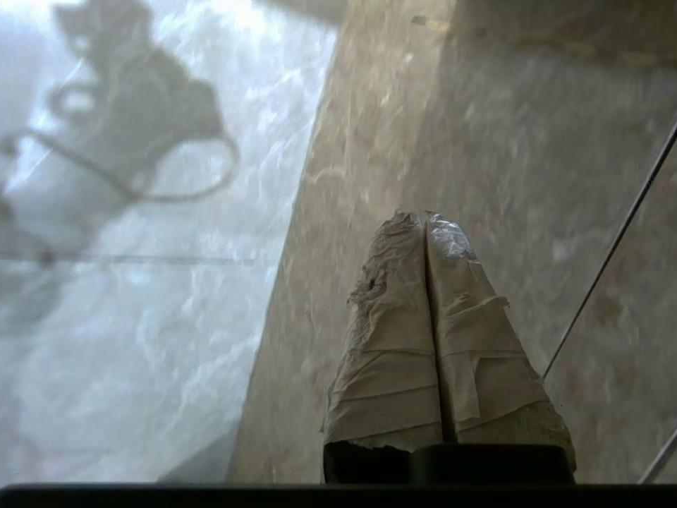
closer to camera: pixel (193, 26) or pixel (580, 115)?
pixel (580, 115)
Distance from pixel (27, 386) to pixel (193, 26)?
0.532 m
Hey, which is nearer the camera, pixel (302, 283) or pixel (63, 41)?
pixel (63, 41)
